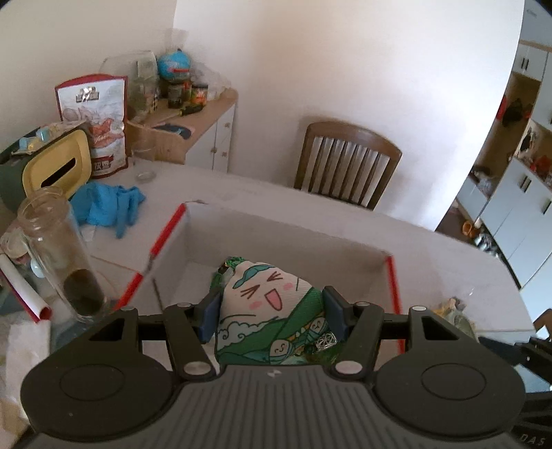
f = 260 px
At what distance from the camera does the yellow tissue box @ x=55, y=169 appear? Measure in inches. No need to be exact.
That's 13 in.
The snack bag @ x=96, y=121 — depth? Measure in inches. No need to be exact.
Roughly 16 in.
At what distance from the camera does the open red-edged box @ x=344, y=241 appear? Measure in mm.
It's about 309 mm away.
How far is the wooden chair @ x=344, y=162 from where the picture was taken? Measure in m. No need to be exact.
Estimated at 1.11 m.
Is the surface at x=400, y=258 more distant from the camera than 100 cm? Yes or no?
No
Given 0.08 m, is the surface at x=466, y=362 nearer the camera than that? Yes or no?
Yes
